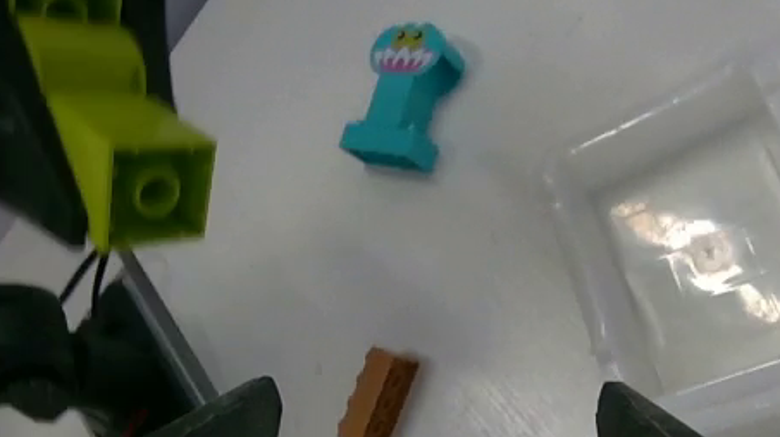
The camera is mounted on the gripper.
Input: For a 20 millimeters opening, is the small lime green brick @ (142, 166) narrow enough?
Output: no
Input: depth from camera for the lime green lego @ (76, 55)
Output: 195 millimeters
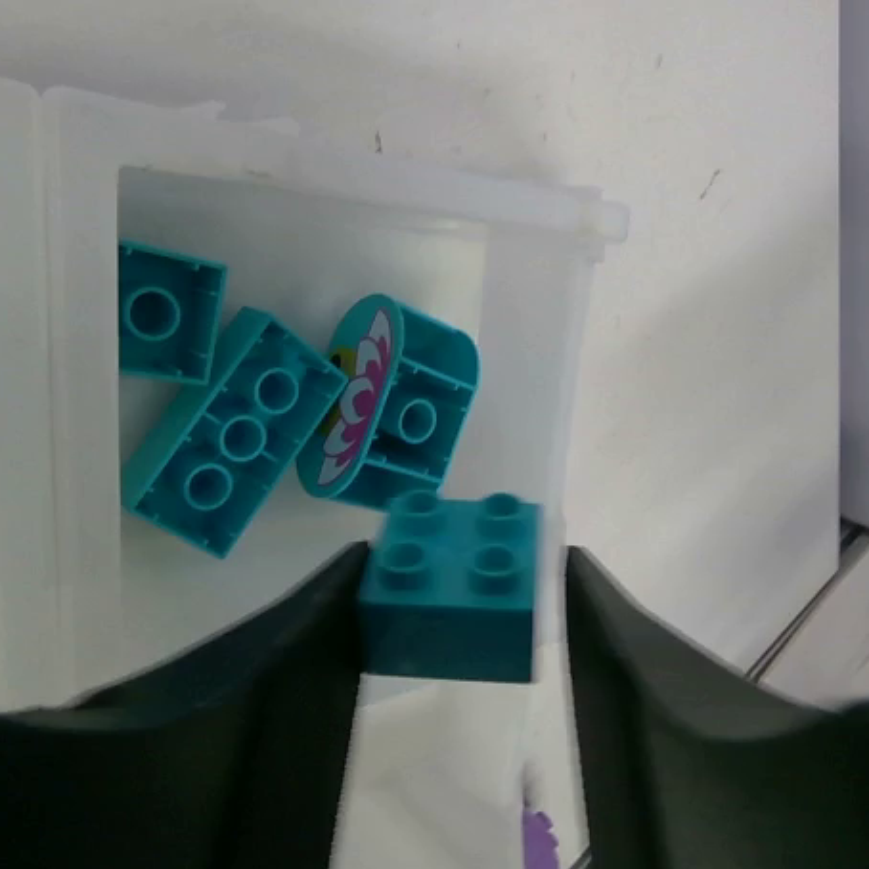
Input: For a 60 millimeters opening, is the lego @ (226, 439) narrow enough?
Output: yes
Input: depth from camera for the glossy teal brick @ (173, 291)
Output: 183 millimeters
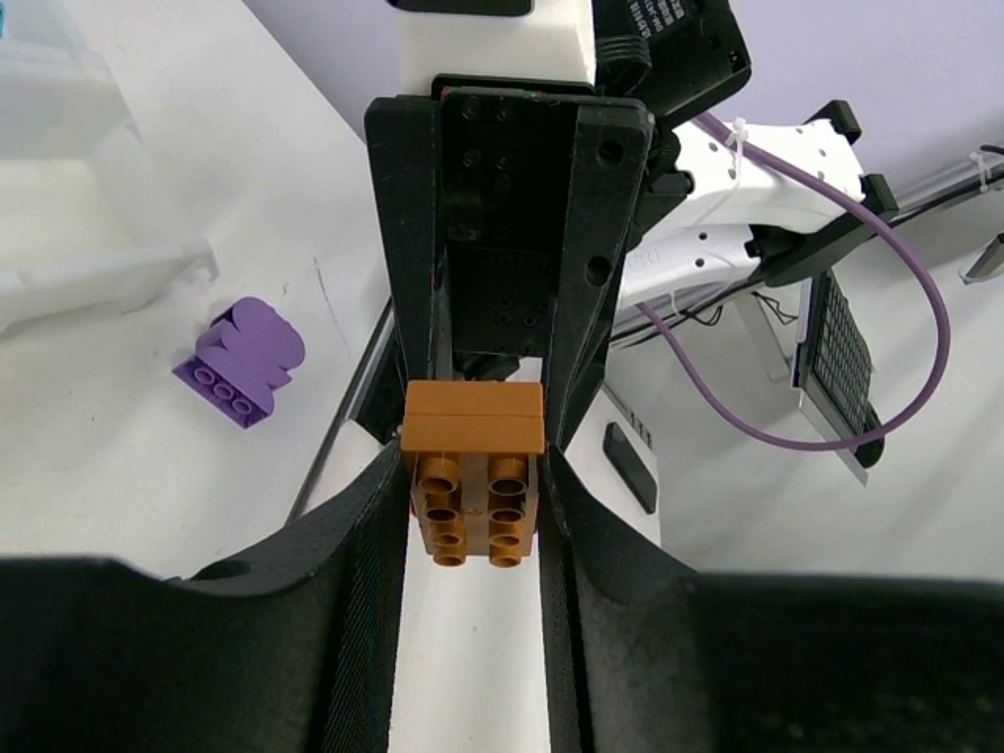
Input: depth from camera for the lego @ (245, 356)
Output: 420 millimeters
